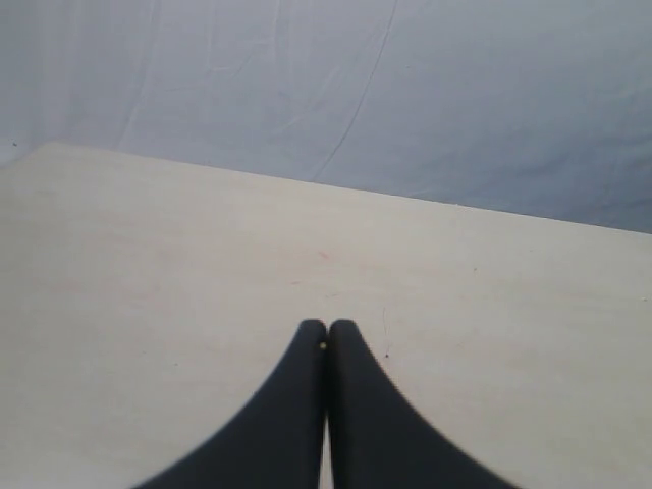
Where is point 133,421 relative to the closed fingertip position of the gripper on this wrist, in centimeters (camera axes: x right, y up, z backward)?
(-12.4, -9.6, -20.5)

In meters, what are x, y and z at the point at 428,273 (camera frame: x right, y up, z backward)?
(0.108, -0.054, -0.522)

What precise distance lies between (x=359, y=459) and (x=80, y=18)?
0.679 metres

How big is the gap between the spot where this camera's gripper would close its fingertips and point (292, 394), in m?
0.038

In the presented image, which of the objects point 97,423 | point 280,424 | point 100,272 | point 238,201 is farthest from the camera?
point 238,201

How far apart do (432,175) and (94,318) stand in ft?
1.595

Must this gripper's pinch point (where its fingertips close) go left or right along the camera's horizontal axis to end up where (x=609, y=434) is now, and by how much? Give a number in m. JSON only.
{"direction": "right", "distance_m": 0.205}

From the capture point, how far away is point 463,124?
0.685 m

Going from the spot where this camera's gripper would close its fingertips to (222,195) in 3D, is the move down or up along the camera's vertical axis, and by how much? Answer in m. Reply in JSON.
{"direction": "up", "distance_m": 0.065}

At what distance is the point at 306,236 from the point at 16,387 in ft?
0.991

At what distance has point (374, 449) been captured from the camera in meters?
0.067

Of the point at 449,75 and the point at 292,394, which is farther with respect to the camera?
the point at 449,75

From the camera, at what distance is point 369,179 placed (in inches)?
28.36

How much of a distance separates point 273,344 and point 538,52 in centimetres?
50.5

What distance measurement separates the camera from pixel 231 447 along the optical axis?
2.63 inches

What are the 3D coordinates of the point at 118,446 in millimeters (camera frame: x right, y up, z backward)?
(-125, -137, -308)

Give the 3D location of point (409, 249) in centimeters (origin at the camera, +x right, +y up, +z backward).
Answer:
(9.5, -3.0, -56.1)

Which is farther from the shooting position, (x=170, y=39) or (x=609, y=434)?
(x=170, y=39)

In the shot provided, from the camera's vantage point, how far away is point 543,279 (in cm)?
54.0

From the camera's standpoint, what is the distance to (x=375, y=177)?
71.9cm

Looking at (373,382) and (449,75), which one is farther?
(449,75)

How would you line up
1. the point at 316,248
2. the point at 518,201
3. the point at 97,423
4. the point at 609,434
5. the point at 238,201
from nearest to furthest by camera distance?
1. the point at 97,423
2. the point at 609,434
3. the point at 316,248
4. the point at 238,201
5. the point at 518,201

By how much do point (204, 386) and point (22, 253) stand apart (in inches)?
9.31

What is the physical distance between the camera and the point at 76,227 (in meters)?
0.514

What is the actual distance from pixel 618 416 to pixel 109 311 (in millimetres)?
405

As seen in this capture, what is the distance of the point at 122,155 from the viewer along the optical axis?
2.250ft

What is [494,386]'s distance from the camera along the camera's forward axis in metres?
0.392
